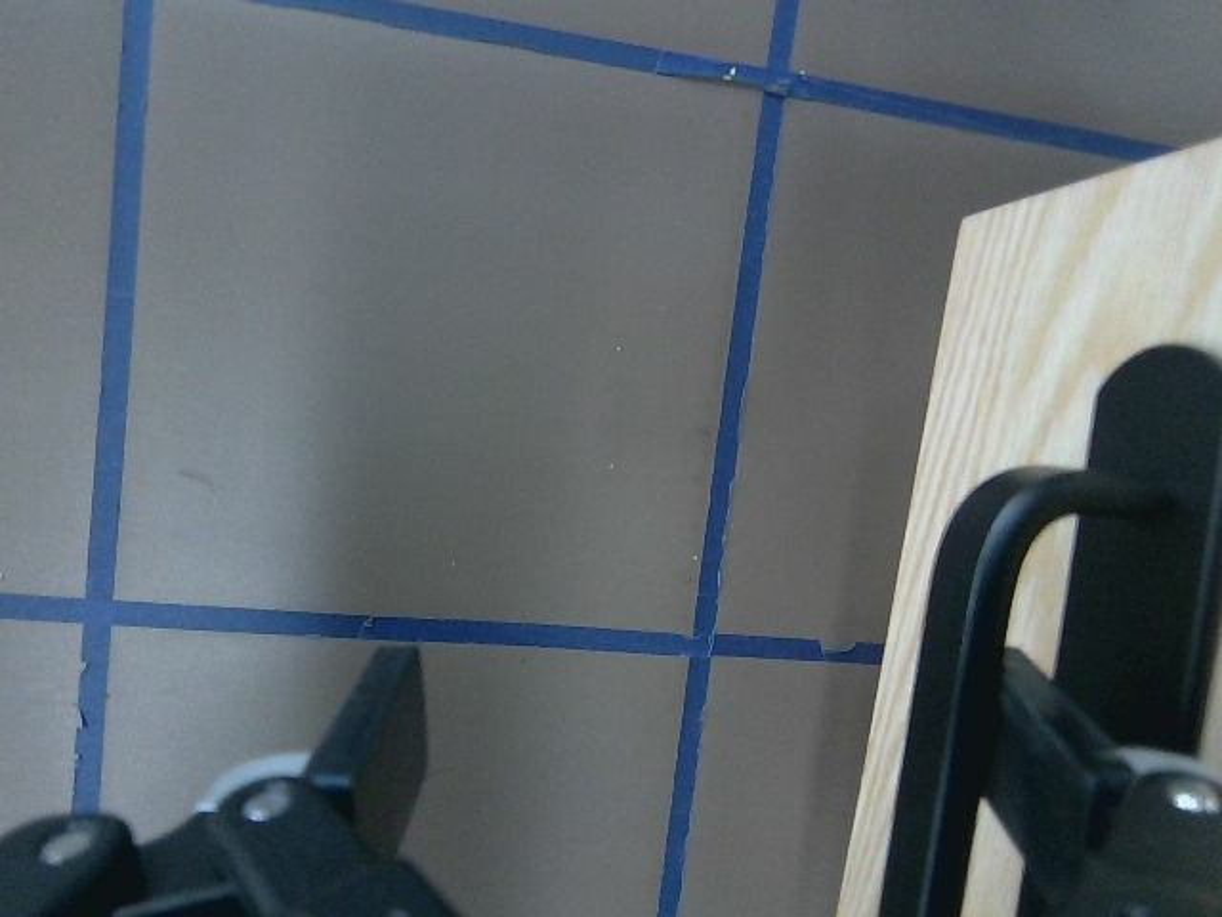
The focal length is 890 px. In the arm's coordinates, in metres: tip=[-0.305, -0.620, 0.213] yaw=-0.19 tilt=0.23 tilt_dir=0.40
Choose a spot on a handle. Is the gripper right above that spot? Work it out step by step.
Handle: pixel (967, 648)
Where the gripper would land: (568, 513)
Offset right in the image ≈ 0.033 m
Offset up in the image ≈ 0.012 m, after correcting for the viewing angle (in raw pixels, the point is below the landing spot)
Image right, in the arm's axes = (cos(yaw), sin(yaw)) = (cos(-0.19), sin(-0.19)) = (0.982, -0.189)
Image up, in the arm's axes = (-sin(yaw), cos(yaw)) = (0.189, 0.982)
Move = offset right × image right + offset up × image up = 0.033 × (0.982, -0.189) + 0.012 × (0.189, 0.982) = (0.035, 0.006) m
New position = tip + move = (-0.305, -0.620) + (0.035, 0.006) = (-0.270, -0.614) m
Length of the move = √(0.035² + 0.006²) = 0.036 m
Lined up (within 0.02 m)? 0.036 ≥ 0.02, so no
